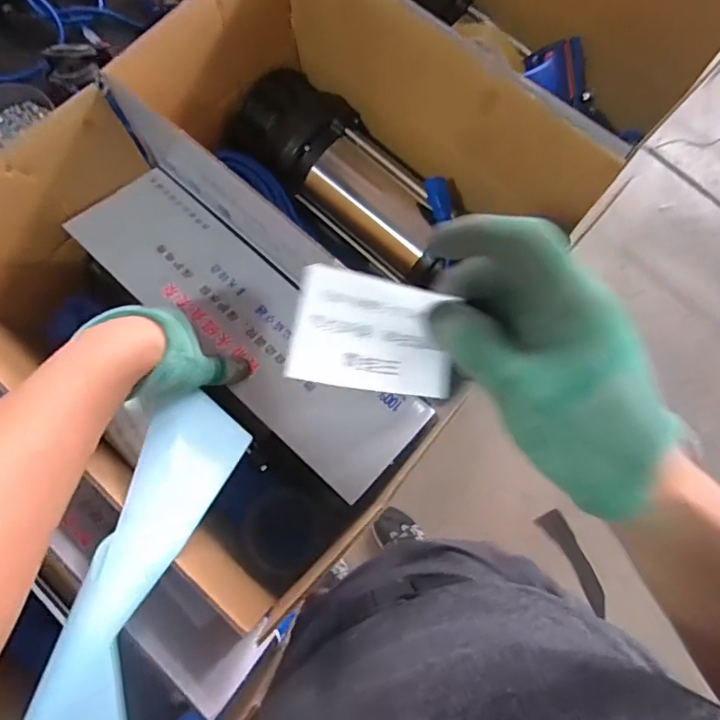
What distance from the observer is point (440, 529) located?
4.335 feet

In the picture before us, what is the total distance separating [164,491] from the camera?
36.0cm

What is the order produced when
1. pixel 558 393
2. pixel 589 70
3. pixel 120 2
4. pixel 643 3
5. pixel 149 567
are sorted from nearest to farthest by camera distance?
pixel 558 393
pixel 149 567
pixel 643 3
pixel 589 70
pixel 120 2

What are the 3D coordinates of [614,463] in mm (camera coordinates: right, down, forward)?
(108, 44, 216)

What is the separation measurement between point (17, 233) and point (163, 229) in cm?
12.8

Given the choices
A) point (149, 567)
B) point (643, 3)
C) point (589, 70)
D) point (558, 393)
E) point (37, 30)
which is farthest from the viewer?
point (37, 30)

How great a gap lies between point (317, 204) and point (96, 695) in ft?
1.605

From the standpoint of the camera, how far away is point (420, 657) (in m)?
0.312

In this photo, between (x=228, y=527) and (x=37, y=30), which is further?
(x=37, y=30)

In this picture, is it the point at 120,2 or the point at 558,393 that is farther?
the point at 120,2

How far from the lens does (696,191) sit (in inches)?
58.81

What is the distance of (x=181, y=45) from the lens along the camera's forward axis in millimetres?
472

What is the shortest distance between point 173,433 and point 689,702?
1.159ft

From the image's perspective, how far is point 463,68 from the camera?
1.500 ft

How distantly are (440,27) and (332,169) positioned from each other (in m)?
0.191

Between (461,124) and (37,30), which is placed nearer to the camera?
(461,124)

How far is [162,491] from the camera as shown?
1.179 feet

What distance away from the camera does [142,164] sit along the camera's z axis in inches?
20.69

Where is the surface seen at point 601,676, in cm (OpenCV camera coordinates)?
(12.8, 16.7, 27.0)

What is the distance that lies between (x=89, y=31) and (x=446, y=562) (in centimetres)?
89.9

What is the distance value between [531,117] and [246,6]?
30.5 cm

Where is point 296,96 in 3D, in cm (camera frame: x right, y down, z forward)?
(-7.3, -30.2, 58.6)

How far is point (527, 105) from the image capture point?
0.441m
